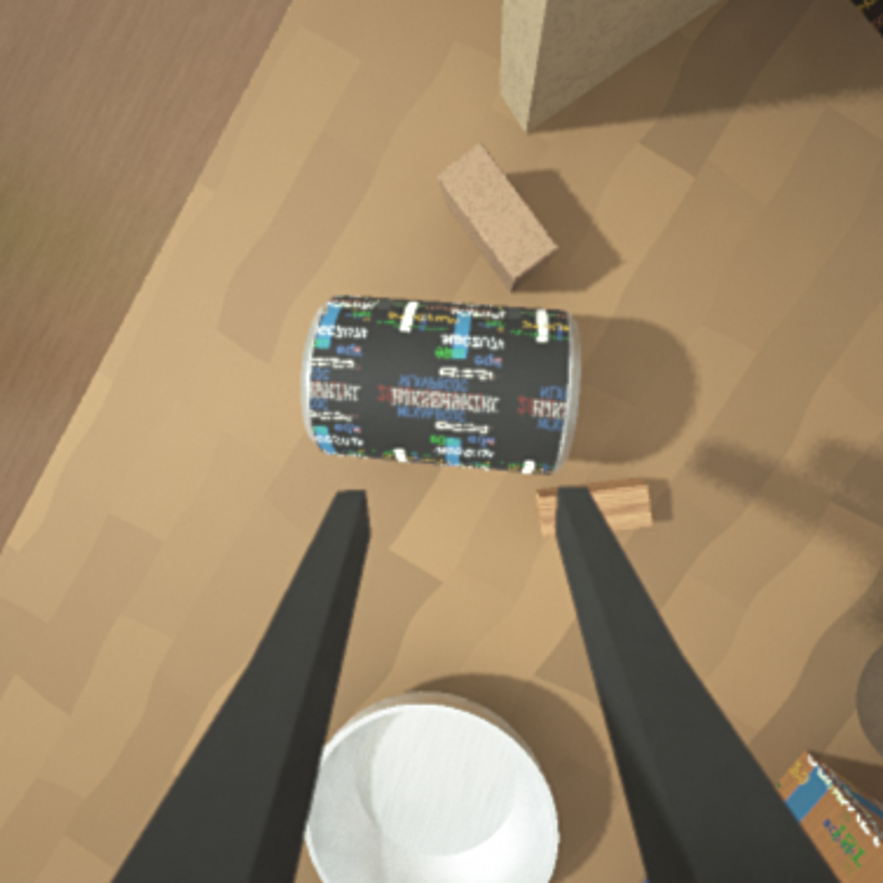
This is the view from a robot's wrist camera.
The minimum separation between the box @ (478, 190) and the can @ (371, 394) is 1.1 cm.
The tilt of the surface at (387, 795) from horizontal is 0°.
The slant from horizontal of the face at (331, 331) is 31°.
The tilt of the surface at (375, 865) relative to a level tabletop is 51°.
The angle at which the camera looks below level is 79°.
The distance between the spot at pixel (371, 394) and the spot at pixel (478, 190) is 10.3 cm.
